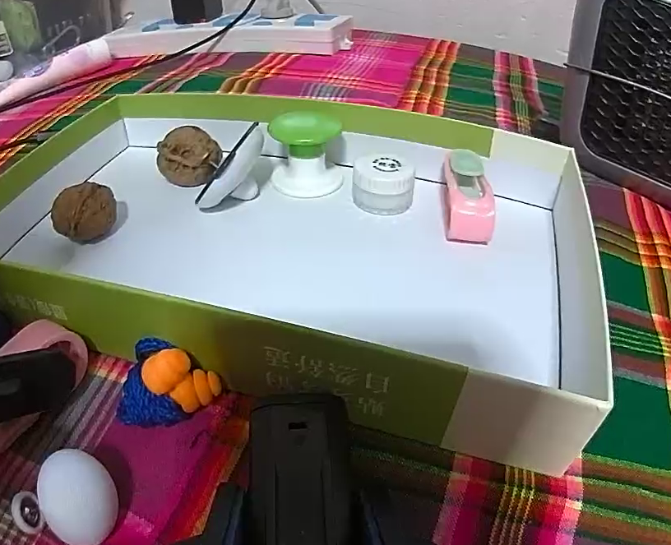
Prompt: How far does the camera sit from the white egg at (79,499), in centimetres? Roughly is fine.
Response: 10 centimetres.

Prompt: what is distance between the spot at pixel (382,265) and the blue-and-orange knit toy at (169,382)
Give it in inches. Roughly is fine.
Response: 4 inches.

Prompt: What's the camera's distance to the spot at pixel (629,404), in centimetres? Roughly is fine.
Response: 15 centimetres.

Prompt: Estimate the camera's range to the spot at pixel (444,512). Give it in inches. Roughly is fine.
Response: 5 inches.

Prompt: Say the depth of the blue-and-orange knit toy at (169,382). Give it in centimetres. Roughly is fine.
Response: 13 centimetres.

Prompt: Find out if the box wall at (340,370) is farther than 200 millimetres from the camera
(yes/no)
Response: No.

